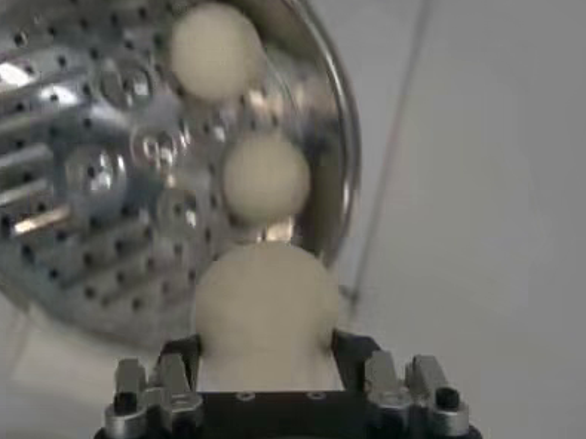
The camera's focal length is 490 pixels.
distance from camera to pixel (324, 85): 407 millimetres
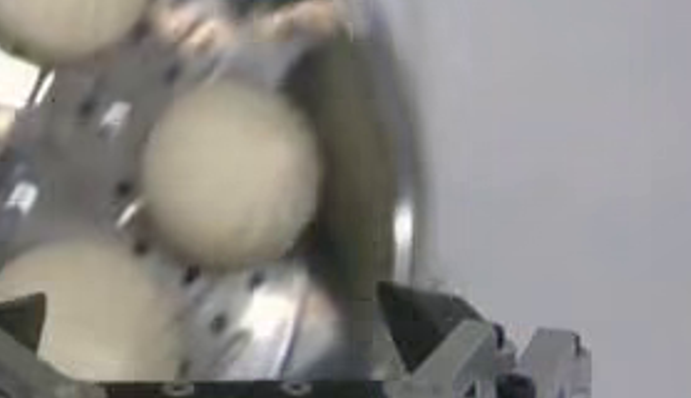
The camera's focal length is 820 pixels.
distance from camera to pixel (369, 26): 340 millimetres
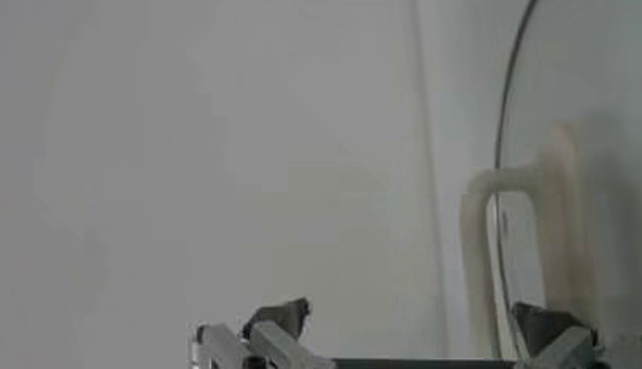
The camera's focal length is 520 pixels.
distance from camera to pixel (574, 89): 234 millimetres
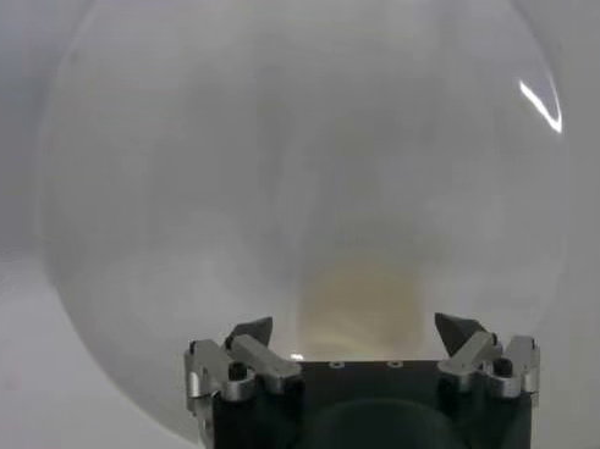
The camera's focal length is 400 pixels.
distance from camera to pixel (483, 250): 271 millimetres
